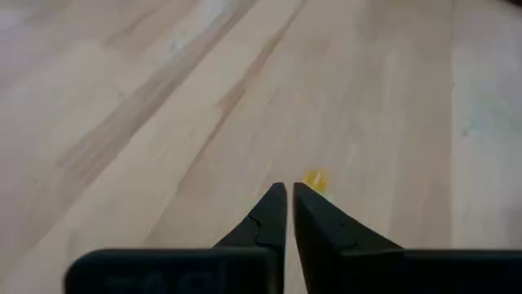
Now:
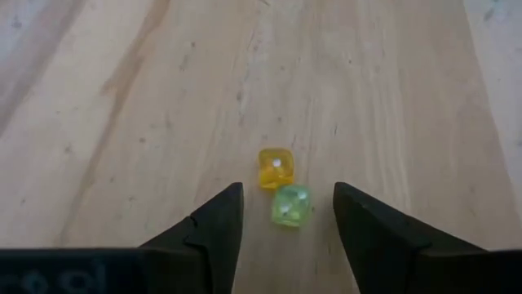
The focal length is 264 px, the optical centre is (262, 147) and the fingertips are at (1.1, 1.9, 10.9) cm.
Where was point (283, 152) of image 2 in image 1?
[321, 173]
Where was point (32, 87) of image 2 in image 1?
[170, 95]
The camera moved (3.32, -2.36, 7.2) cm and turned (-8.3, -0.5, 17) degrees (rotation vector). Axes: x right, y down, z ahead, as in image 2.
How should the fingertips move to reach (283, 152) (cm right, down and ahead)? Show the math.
Match in image 1: (321, 173)
Lens distortion: small
Without the rotation = (321, 173) rotated by (8.3, 0.5, -17) degrees = (323, 116)
Shift in x = 323 − 283 = 40 px
Pixels from centre = 323 − 262 = 61 px
Depth = (focal length × move right − pixels from centre × move ahead) / shift = (264 × 3.32 − 61 × 7.2) / 40 = (876.48 − 439.2) / 40 = 437.28 / 40 = 10.9 cm
Right of the camera = (x − centre x) × depth / focal length = (283 − 262) × 10.9 / 264 = 0.9 cm
Down from the camera = (y − centre y) × depth / focal length = (152 − 147) × 10.9 / 264 = 0.2 cm
From the fingertips = (right, down, depth) − fingertips = (0.9, 0.2, 10.9) − (1.1, 1.9, 10.9) = (-0.2, -1.7, 0.0) cm
Would closing now pinch that exact spot? maybe
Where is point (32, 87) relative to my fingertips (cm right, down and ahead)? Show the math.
Match in image 1: (170, 95)
Lens distortion: small
Without the rotation = (170, 95) rotated by (8.3, 0.5, -17) degrees = (152, 85)
Shift in x = 152 − 32 = 120 px
Pixels from centre = 152 − 262 = -110 px
Depth = (focal length × move right − pixels from centre × move ahead) / shift = (264 × 3.32 − (-110) × 7.2) / 120 = (876.48 − (-792)) / 120 = 1668.48 / 120 = 13.9 cm
Right of the camera ≈ -12.3 cm
Down from the camera ≈ -3.2 cm
From the fingertips = (right, down, depth) − fingertips = (-12.3, -3.2, 13.9) − (1.1, 1.9, 10.9) = (-13.4, -5.1, 3.0) cm
Would closing now pinch that exact spot? no
